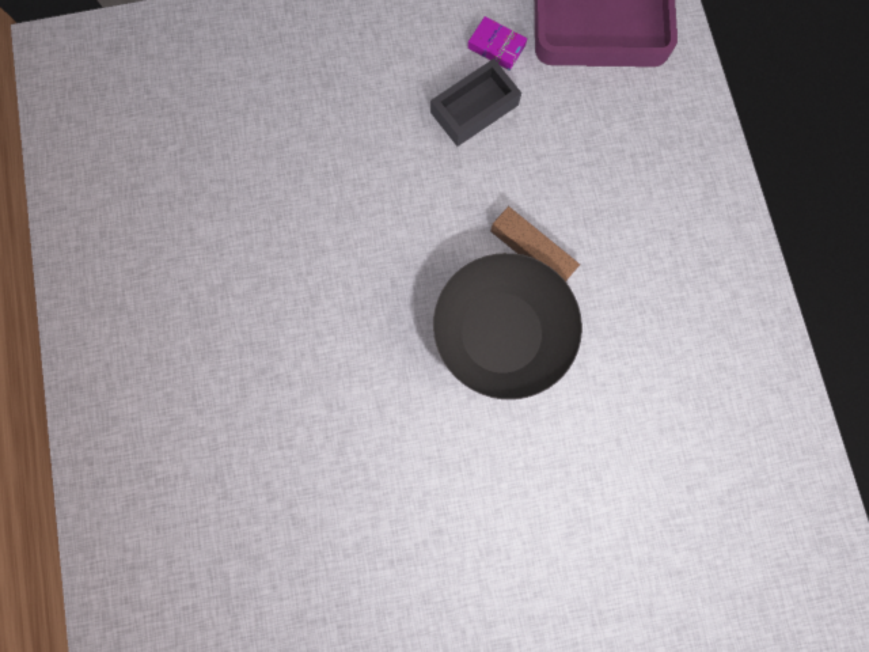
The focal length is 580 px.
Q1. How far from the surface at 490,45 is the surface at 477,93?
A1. 6.3 centimetres

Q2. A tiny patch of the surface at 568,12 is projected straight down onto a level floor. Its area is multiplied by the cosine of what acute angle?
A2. 0 deg

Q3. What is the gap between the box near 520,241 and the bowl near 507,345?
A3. 1.6 centimetres

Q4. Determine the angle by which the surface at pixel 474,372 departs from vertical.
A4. 41 deg

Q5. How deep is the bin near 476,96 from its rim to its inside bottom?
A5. 2.0 centimetres

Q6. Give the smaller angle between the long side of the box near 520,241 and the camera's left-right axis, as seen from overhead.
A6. 41 deg

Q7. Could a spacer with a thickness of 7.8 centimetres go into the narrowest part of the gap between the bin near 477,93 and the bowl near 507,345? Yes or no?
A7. Yes

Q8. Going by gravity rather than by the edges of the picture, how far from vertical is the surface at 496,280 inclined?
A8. 40 deg

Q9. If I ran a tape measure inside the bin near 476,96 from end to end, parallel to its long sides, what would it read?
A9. 7.8 centimetres

